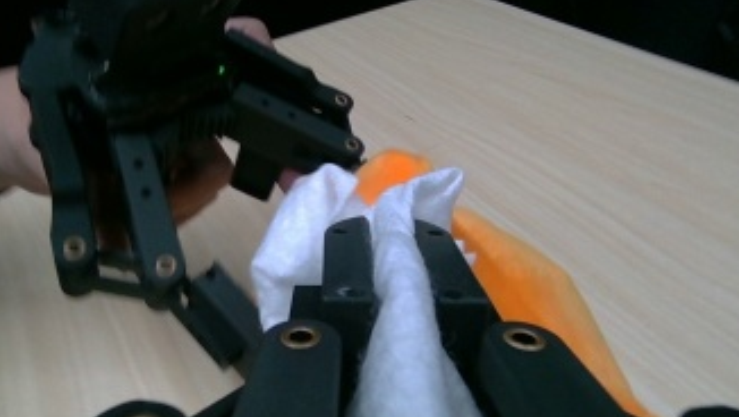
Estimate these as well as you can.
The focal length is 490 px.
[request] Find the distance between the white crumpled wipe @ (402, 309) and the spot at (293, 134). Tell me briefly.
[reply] 106 mm
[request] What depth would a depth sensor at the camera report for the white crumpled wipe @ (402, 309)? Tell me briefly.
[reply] That's 77 mm.
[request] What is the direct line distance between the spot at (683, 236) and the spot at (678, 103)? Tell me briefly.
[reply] Somewhere around 171 mm.
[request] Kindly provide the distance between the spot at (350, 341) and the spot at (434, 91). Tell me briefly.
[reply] I'd say 403 mm.
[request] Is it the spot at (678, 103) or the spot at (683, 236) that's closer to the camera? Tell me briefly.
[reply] the spot at (683, 236)
